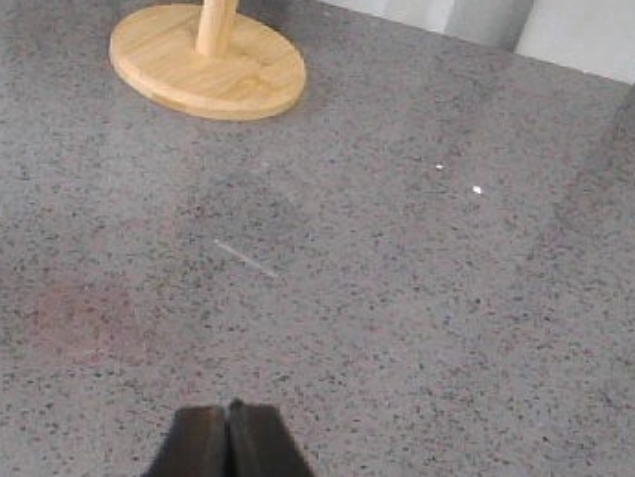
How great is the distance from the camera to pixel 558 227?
0.559 meters

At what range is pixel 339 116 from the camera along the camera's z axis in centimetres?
59.1

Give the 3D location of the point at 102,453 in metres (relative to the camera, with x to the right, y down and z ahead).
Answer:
(-0.084, 0.084, 0.347)

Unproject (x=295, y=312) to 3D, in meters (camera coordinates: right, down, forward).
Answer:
(-0.011, 0.036, 0.439)

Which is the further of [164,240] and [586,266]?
[586,266]

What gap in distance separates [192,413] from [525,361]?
369mm

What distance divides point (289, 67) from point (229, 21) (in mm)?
52

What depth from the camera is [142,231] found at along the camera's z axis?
455mm

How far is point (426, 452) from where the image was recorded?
0.394m

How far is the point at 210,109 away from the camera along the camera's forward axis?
0.548 meters

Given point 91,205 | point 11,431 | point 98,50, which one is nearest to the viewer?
point 11,431

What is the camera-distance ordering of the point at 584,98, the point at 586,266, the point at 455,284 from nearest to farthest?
the point at 455,284 < the point at 586,266 < the point at 584,98

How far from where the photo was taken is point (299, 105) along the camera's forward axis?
1.928 ft

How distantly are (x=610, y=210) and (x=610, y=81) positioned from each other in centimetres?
18.3

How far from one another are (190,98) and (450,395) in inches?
9.49

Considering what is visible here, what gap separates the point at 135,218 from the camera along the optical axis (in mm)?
461

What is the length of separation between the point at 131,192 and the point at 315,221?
10.2 cm

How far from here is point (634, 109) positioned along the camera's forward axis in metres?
0.705

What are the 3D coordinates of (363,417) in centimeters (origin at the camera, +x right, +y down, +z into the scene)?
(2.0, 7.8, 40.0)

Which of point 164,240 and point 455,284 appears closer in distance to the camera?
point 164,240

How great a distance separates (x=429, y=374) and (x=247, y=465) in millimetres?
345

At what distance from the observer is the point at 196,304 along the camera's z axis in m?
0.425

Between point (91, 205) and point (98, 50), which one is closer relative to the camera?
point (91, 205)
